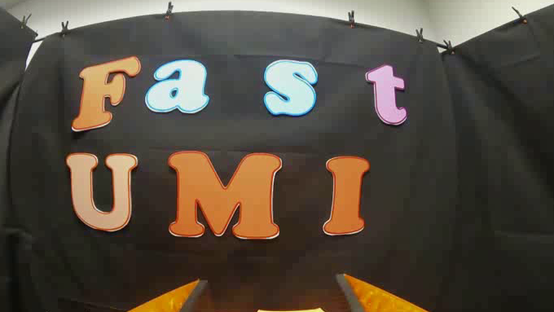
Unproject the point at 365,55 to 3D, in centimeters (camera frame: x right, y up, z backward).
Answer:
(37.1, 48.8, -98.8)

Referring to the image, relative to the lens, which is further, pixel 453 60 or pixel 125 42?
pixel 453 60

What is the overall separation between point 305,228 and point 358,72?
719 millimetres

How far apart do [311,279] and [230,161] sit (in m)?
0.57

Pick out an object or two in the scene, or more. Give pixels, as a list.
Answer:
- black cloth wall (519, 182)

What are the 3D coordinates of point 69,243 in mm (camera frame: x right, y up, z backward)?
(-853, -399, -760)

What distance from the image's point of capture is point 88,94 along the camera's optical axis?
2.716 feet

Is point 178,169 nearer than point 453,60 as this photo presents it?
Yes

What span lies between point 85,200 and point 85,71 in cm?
61.8

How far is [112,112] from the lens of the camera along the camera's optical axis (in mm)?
838

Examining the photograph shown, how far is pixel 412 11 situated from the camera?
122.3 centimetres

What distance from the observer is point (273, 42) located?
3.104 ft

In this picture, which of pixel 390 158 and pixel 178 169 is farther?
pixel 390 158

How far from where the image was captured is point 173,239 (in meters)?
0.82

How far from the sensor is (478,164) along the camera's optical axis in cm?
87.9

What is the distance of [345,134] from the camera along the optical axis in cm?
92.8

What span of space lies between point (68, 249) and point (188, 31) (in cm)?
114.9

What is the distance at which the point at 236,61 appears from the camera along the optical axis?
3.014ft
